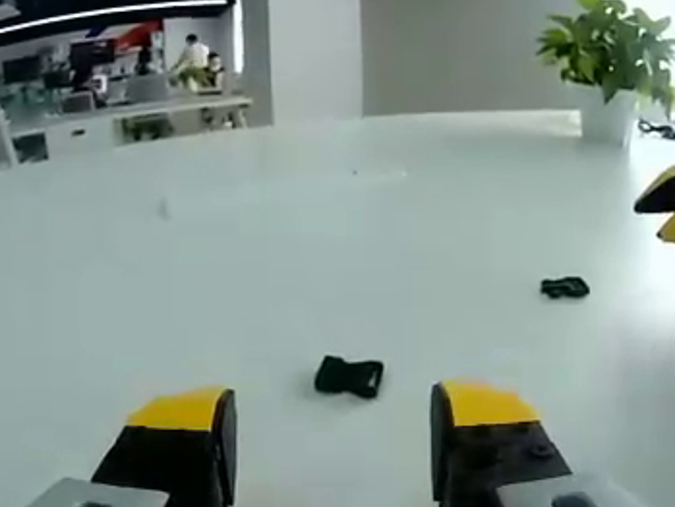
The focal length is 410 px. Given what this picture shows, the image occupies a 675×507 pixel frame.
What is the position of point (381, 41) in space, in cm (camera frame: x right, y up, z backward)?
(41.9, 189.0, -332.1)

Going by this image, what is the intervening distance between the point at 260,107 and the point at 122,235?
2666mm

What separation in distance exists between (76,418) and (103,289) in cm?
12.9

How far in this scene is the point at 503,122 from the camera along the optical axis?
0.988 meters

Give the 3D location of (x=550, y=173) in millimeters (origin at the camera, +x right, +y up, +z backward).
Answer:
(305, 105, -520)

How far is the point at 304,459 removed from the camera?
0.481 ft

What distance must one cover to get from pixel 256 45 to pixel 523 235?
9.217 feet

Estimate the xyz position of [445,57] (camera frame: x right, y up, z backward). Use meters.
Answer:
(0.834, 1.449, -2.747)

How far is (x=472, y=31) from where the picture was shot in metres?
2.447

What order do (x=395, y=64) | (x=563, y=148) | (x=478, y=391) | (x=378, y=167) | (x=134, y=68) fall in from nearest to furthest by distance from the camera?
(x=478, y=391) → (x=378, y=167) → (x=563, y=148) → (x=395, y=64) → (x=134, y=68)

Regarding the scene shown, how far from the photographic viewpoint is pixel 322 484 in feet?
0.444

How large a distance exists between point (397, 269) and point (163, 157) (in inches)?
21.88

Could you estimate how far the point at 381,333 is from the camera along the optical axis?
8.70 inches

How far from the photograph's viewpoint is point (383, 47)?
3.325 meters

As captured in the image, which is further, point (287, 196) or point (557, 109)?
point (557, 109)

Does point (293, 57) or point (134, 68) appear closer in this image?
point (293, 57)

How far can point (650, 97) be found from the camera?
650 millimetres

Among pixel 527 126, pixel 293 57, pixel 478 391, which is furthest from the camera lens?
pixel 293 57

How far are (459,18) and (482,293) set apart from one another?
9.579 ft

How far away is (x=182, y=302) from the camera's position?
250 millimetres

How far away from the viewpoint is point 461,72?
266.4cm

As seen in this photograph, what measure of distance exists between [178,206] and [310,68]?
249.1 centimetres

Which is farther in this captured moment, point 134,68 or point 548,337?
point 134,68
